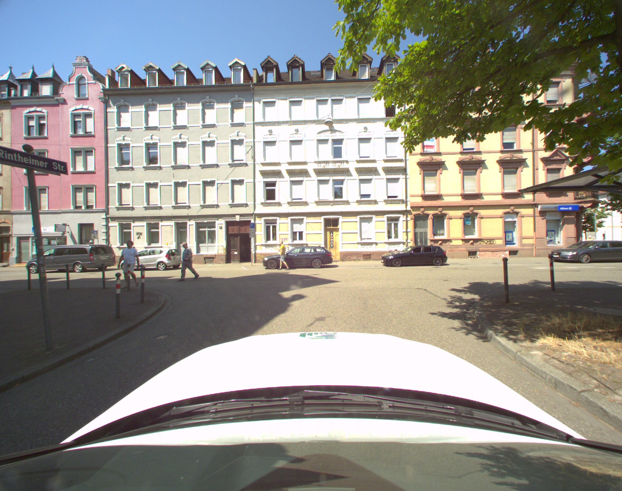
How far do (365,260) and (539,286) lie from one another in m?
12.8

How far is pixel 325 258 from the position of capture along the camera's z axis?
15526mm

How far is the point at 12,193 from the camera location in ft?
70.7

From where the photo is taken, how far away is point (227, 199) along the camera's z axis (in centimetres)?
2069

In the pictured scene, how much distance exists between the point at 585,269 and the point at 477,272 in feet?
17.4

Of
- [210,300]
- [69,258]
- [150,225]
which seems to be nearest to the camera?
[210,300]

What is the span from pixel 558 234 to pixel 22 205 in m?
48.0

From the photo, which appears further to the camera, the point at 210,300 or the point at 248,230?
the point at 248,230

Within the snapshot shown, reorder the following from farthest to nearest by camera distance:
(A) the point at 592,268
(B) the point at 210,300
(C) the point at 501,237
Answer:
(C) the point at 501,237
(A) the point at 592,268
(B) the point at 210,300

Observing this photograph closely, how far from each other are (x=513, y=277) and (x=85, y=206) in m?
31.6

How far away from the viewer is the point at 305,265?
15569 mm

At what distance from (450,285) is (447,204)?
1437 centimetres

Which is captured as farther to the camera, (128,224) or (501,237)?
(128,224)

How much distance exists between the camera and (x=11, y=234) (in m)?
21.4

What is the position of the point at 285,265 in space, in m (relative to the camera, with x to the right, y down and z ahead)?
(-1.88, 1.32, 14.92)

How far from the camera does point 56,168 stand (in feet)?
11.8

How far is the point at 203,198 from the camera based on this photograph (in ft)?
68.5

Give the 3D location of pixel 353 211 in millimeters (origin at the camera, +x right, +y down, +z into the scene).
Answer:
(3315, -2827, 20160)

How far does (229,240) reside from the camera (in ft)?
68.7

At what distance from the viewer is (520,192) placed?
5843mm

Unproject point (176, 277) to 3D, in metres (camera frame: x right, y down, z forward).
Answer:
(-7.50, 1.75, 12.52)

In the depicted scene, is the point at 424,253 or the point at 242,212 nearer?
the point at 424,253

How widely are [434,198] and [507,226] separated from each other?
23.0ft
